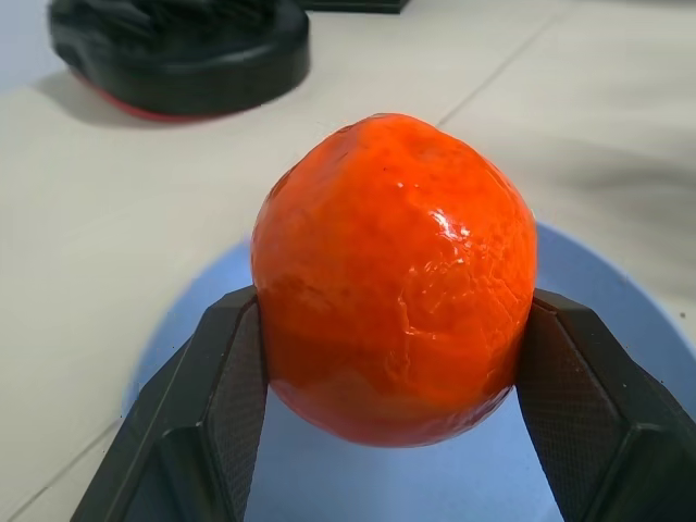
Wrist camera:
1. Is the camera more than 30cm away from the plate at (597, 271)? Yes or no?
no
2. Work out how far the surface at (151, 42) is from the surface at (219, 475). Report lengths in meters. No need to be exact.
Roughly 0.38m in a straight line.
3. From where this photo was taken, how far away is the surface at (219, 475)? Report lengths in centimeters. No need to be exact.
Around 6cm.
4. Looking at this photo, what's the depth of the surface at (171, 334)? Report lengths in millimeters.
168mm or so.
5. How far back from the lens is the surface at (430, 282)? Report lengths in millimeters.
Roughly 72mm.
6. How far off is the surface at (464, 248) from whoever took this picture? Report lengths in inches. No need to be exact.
The surface at (464, 248) sits about 3in away.
